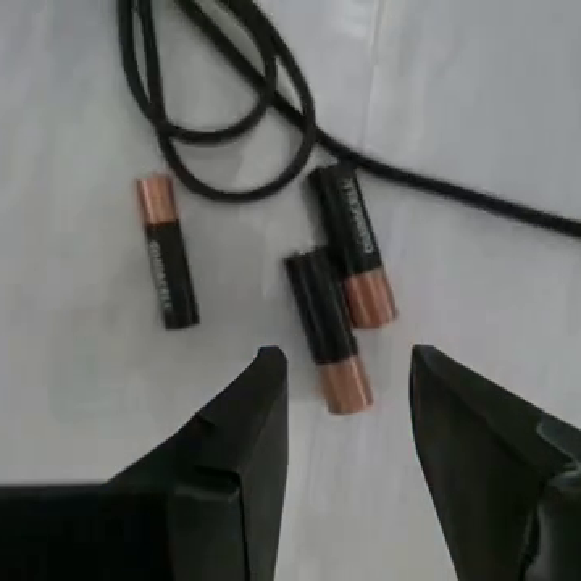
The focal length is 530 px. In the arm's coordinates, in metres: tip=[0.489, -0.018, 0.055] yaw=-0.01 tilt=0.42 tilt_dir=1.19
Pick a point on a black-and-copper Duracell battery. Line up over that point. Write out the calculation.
Black-and-copper Duracell battery: at (310, 273)
Spot straight below the gripper: (316, 358)
Error right in the image ≈ -0.002 m
Error up in the image ≈ 0.024 m
Image right, in the arm's axes = (cos(yaw), sin(yaw)) = (cos(-0.01), sin(-0.01)) = (1.000, -0.010)
Image up, in the arm's axes = (-sin(yaw), cos(yaw)) = (0.010, 1.000)
Move = error right · image right + error up · image up = -0.002 · (1.000, -0.010) + 0.024 · (0.010, 1.000) = (-0.002, 0.024) m
Goal = tip + move = (0.489, -0.018) + (-0.002, 0.024) = (0.487, 0.006) m
Length of the move = √((-0.002)² + 0.024²) = 0.024 m
Lined up to begin with (within 0.02 m)? 0.024 ≥ 0.02, so no
